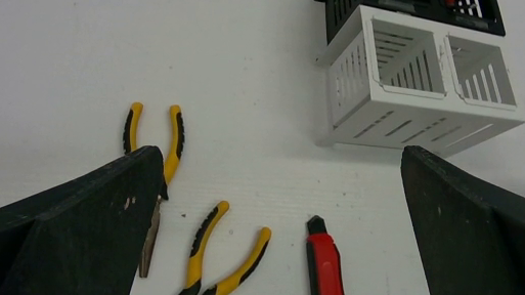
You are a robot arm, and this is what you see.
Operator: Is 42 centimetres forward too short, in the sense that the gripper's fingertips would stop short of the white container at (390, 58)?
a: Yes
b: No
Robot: b: No
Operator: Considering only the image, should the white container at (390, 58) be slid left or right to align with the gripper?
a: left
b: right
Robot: a: left
